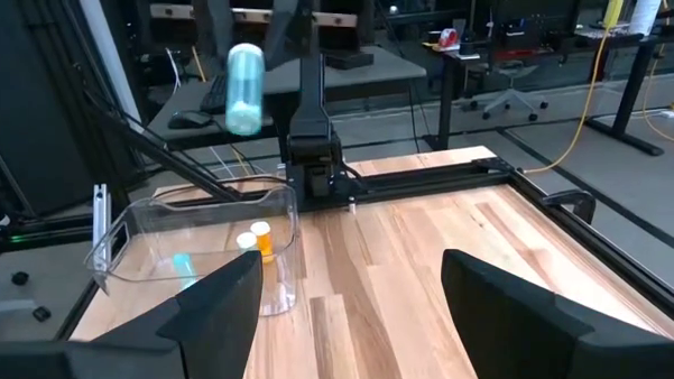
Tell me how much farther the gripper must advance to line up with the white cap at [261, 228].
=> About 395 mm.
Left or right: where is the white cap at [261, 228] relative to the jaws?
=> Left.
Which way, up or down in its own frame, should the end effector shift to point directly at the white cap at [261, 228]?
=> Down.
